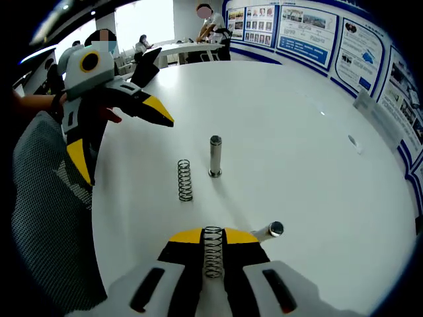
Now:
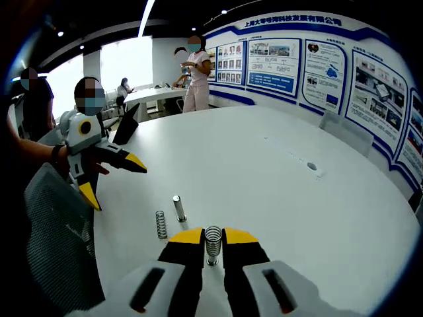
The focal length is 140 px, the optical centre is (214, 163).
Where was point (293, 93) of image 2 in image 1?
[325, 65]
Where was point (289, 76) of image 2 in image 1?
[323, 48]
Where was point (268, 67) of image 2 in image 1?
[300, 34]
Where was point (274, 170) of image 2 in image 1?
[319, 132]
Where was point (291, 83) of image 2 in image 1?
[324, 55]
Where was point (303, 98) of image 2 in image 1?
[335, 73]
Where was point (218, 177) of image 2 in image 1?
[260, 126]
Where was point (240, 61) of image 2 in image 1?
[270, 23]
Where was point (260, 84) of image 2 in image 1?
[291, 49]
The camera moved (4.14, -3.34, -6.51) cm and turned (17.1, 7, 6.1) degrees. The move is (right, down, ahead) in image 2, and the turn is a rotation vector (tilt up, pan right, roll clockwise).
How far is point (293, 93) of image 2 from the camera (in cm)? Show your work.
Match in image 1: (325, 65)
Lens distortion: too large to triangulate
Estimated depth: about 177.9 cm
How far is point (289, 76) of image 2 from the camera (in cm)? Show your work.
Match in image 1: (323, 48)
Lens distortion: too large to triangulate
Estimated depth: about 168.7 cm
